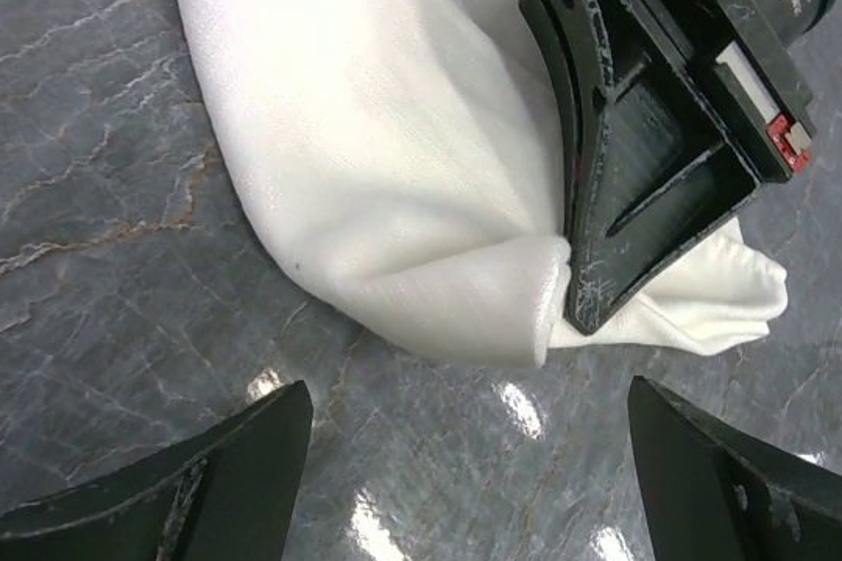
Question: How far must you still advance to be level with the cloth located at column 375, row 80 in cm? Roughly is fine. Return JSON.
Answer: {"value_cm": 11}

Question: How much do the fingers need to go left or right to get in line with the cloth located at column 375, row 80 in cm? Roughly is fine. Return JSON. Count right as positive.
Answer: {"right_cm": -3}

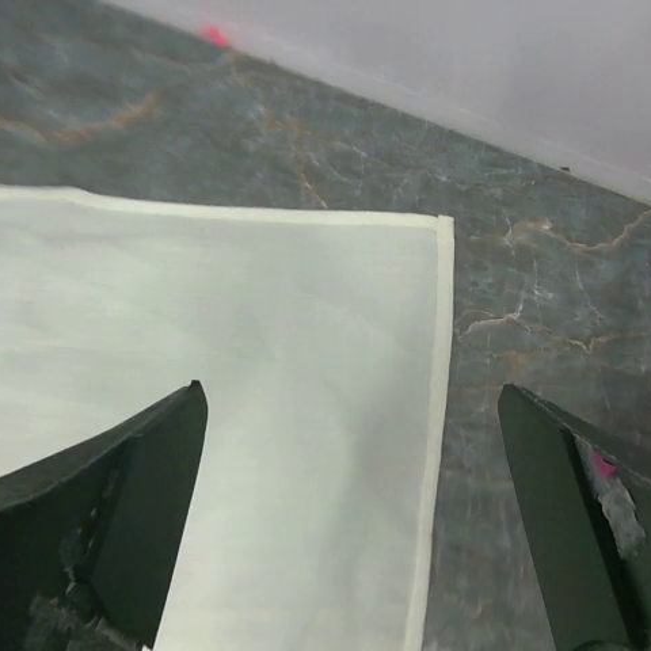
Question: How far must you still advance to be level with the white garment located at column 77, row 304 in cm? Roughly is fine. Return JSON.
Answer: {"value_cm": 14}

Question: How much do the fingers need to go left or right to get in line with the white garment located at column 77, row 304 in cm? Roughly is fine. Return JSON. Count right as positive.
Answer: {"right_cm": -17}

